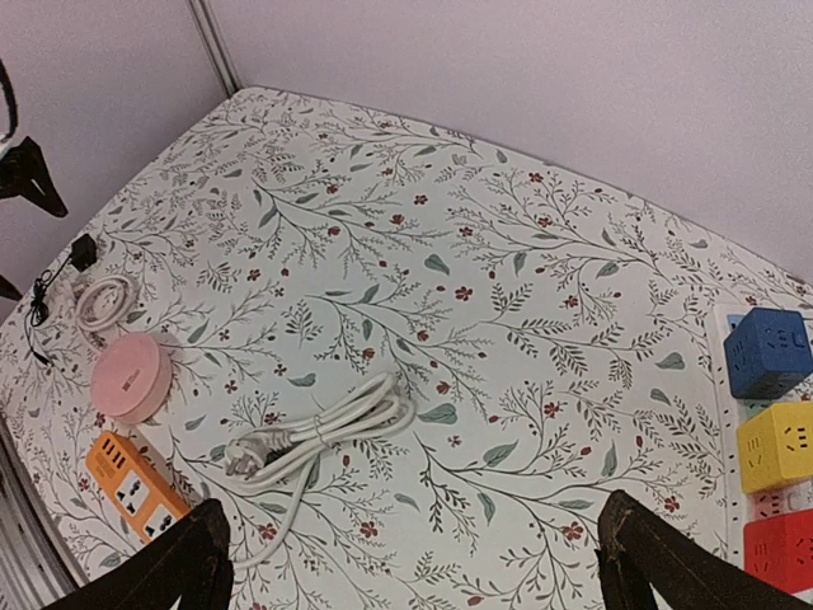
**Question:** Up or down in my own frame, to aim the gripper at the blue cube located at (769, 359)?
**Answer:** Down

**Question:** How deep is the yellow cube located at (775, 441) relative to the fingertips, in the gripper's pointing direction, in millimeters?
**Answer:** 96 mm

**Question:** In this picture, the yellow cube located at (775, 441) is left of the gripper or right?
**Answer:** Right

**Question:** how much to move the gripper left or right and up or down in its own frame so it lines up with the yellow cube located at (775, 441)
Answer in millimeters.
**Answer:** Right by 264 mm; down by 97 mm

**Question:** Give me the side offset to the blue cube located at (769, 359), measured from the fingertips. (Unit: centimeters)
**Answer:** Right by 28.2 cm

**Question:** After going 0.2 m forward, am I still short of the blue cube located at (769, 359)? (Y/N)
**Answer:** N

